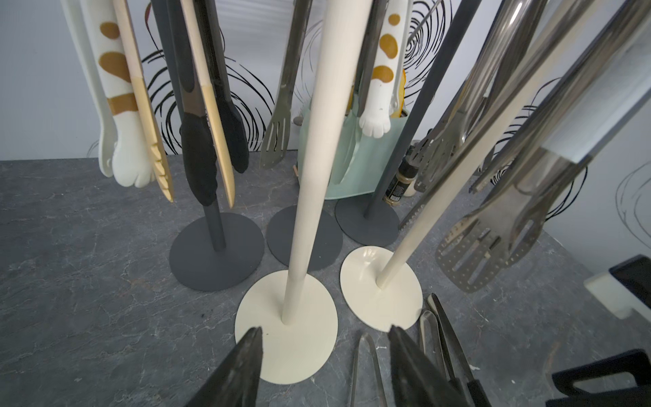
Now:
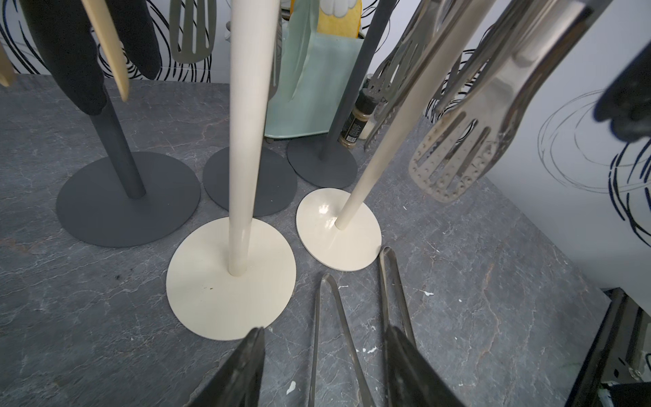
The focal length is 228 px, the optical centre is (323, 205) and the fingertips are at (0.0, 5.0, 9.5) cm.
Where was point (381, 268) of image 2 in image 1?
[421, 333]
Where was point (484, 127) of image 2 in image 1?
[496, 235]
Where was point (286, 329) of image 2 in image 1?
[326, 382]
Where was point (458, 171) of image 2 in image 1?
[476, 267]
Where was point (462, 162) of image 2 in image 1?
[480, 260]
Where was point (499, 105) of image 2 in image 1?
[506, 221]
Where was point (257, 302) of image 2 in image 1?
[302, 351]
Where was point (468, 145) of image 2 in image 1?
[484, 247]
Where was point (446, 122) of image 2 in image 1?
[464, 223]
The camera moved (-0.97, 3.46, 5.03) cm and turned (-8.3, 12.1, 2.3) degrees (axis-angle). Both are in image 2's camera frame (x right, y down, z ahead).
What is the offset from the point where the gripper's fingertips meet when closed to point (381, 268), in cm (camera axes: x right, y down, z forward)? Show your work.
Match in image 1: (421, 333)
Lens distortion: small, but non-square pixels can throw off triangulation
Depth ≈ 32.6 cm
Right of the camera ≈ 8.4 cm
Down from the camera ≈ 8.4 cm
From the fingertips = (right, down, depth) - fingertips = (8.4, 8.4, 32.6) - (0.0, 5.0, 9.5) = (8.4, 3.4, 23.1) cm
Between the fingers? no
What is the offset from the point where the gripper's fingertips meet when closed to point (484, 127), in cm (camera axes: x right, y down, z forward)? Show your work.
Match in image 1: (496, 235)
Lens distortion: small, but non-square pixels can throw off triangulation
Depth ≈ 13.7 cm
Right of the camera ≈ 9.7 cm
Down from the camera ≈ -4.5 cm
From the fingertips = (right, down, depth) - fingertips = (9.7, -4.5, 13.7) - (0.0, 5.0, 9.5) = (9.7, -9.5, 4.2) cm
Between the fingers? no
